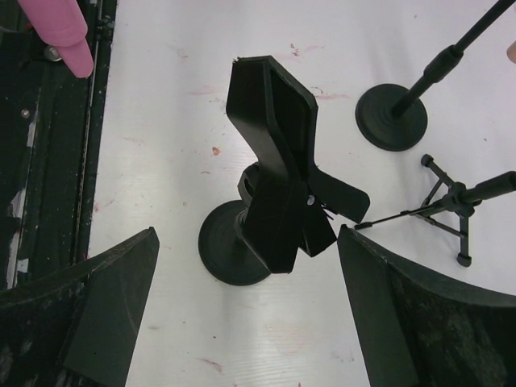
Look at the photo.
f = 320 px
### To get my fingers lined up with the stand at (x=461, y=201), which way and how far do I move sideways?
right by 9.1 inches

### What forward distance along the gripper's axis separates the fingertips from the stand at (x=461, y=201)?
~5.4 inches

